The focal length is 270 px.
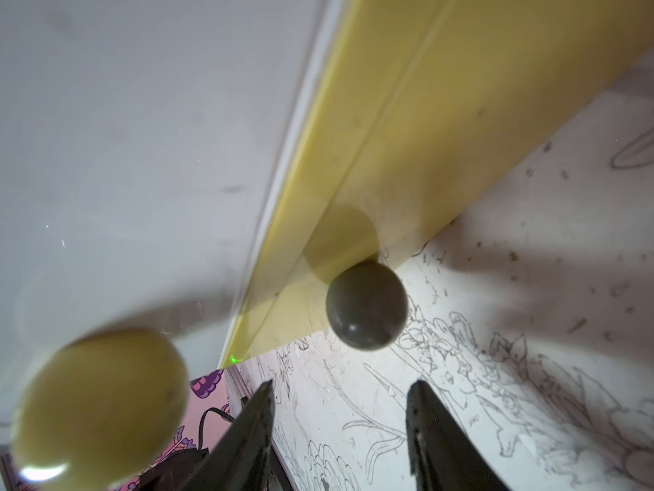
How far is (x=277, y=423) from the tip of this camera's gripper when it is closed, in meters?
0.326

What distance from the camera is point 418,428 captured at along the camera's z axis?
0.269ft

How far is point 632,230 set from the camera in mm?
62

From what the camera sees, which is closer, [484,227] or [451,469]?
[451,469]

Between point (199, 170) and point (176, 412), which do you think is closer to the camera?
point (199, 170)

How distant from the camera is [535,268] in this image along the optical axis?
8.1 centimetres

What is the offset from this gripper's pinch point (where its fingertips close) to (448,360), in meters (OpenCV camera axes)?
(0.045, -0.004, 0.019)

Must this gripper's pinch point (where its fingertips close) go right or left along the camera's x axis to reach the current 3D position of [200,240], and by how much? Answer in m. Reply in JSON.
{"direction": "left", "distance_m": 0.030}

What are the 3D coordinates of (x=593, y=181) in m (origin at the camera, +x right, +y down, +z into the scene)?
(0.068, -0.015, 0.066)

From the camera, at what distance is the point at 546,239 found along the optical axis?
0.077 metres

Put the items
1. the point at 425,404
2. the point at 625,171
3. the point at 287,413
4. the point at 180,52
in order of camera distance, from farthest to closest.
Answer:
the point at 287,413, the point at 425,404, the point at 625,171, the point at 180,52

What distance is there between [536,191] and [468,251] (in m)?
0.029

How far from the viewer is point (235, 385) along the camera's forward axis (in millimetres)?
595

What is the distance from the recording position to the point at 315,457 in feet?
0.873

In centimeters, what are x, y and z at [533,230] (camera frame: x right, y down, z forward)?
(6.3, -0.4, 8.0)

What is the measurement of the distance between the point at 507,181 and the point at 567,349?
50 millimetres

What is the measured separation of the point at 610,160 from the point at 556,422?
7.4 centimetres

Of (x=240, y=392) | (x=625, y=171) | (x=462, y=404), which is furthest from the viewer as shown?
(x=240, y=392)

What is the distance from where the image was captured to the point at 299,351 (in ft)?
0.851

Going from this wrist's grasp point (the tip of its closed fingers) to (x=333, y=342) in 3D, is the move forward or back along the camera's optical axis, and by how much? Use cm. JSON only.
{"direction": "forward", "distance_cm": 10.6}

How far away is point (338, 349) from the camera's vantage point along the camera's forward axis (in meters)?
0.195

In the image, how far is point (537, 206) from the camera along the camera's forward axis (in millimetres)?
78

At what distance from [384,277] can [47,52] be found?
0.277 feet

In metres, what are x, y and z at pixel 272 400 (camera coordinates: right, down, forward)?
(-0.019, 0.053, 0.103)

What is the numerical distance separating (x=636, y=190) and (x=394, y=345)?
0.110 meters

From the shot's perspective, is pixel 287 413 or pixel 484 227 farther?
pixel 287 413

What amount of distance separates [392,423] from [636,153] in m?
0.153
